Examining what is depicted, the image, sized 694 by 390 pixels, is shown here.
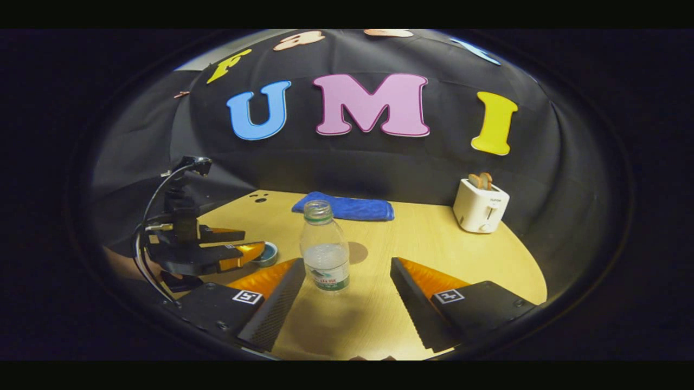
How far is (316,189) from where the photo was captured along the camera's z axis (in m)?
0.701

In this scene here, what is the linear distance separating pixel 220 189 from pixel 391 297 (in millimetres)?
955

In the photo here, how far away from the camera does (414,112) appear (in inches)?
15.59

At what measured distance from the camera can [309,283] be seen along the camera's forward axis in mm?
292

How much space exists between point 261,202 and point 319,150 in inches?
14.07

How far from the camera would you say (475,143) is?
38.5 centimetres

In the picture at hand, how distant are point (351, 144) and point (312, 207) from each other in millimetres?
428

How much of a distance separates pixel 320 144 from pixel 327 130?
0.067 metres

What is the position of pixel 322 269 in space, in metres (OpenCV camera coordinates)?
(-0.035, 0.096, 0.211)

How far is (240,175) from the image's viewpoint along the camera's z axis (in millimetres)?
714

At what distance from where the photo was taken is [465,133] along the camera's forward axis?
14.83 inches

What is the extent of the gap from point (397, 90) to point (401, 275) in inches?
21.73

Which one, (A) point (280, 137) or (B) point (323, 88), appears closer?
(B) point (323, 88)

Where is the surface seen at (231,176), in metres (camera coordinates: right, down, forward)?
(-0.620, -0.190, 0.693)

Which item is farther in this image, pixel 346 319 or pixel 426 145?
pixel 426 145

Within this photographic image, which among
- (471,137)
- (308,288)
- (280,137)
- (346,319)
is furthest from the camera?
(280,137)

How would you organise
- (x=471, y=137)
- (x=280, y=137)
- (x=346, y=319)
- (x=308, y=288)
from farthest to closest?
(x=280, y=137)
(x=471, y=137)
(x=308, y=288)
(x=346, y=319)

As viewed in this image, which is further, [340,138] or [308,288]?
[340,138]

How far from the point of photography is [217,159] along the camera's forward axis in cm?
58.5

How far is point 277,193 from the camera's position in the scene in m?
0.723

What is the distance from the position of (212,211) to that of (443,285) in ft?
2.962

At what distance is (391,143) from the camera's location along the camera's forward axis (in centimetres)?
49.8

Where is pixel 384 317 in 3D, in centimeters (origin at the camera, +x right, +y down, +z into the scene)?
(6.4, 21.6, 21.4)
